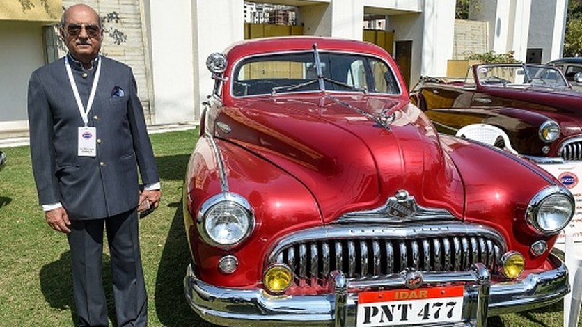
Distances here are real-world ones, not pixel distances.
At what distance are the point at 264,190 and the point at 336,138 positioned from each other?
0.46 meters

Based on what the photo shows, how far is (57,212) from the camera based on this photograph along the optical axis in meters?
2.26

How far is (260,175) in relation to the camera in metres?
2.38

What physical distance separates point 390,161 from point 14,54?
9.72 metres

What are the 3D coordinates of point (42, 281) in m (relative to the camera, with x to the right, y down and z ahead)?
(-1.71, 0.81, 3.33)

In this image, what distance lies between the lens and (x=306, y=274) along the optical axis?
217cm

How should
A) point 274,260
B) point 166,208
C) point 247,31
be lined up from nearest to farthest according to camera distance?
point 274,260, point 166,208, point 247,31

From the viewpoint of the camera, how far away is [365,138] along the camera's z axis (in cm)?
234

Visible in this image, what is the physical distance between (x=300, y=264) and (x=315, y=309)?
20cm

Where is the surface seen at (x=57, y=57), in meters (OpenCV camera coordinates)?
(-4.79, -2.18, 9.87)

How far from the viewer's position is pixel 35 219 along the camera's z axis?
4552 mm

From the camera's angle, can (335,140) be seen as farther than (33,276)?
No

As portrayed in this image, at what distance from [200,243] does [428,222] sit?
3.42ft

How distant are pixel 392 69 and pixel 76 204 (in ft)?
8.30

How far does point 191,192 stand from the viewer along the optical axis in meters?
2.28

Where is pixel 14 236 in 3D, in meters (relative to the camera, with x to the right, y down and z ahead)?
(-2.37, 0.63, 4.15)

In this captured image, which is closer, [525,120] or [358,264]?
[358,264]

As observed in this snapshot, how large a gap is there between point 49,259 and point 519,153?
15.5ft

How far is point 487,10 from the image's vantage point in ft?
60.7

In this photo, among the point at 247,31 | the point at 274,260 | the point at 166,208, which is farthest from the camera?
the point at 247,31

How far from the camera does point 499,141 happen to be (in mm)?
4579

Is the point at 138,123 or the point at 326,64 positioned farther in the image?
the point at 326,64

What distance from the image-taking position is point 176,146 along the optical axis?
7939mm
